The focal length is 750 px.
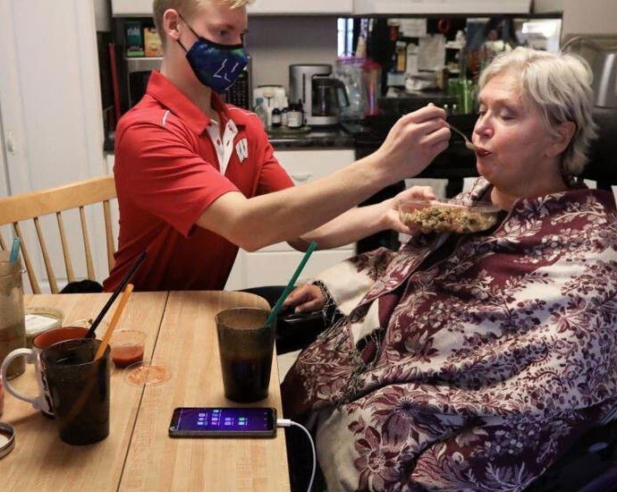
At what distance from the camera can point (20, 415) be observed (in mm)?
1050

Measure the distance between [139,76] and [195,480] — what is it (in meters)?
2.70

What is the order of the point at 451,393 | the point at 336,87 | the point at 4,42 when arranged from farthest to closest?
the point at 336,87 > the point at 4,42 > the point at 451,393

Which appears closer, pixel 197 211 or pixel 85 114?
pixel 197 211

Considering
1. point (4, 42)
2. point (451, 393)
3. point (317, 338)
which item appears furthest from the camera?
point (4, 42)

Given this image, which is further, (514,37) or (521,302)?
(514,37)

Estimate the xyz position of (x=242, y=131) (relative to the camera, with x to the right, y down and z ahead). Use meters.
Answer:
(-0.16, -0.28, 1.83)

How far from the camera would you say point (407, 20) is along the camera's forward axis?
143 inches

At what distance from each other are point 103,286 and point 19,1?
1.69m

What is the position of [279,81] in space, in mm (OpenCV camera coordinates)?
(-150, -806, 3730)

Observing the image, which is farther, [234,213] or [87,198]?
[87,198]

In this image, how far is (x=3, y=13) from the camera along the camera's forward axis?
2.94 m

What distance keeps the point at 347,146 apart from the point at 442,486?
7.08ft

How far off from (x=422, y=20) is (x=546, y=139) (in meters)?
2.27

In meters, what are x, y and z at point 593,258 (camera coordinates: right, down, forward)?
(0.51, 0.03, 1.40)

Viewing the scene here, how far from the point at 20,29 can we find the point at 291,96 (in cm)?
130

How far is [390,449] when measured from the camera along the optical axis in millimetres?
1341

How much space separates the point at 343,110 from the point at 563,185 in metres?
2.17

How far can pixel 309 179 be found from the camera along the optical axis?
3218 millimetres

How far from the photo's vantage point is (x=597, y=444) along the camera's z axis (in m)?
1.47

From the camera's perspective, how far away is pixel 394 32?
3.67 metres

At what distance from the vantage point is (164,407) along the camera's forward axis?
1.09m

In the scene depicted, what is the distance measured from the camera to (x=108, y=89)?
10.9 feet
